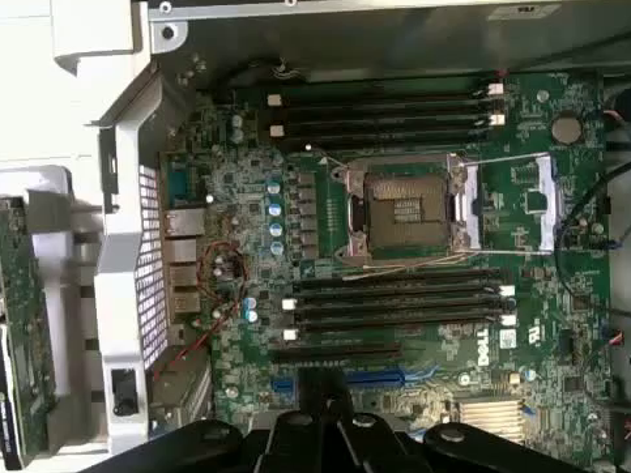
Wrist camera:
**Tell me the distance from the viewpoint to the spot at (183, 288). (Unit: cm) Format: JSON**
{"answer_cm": 34.3}

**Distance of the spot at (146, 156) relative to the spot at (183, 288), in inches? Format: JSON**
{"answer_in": 4.9}

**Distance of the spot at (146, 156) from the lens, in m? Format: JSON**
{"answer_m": 0.243}

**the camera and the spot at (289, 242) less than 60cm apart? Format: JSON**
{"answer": true}

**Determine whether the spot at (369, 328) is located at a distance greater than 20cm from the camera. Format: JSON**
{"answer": true}

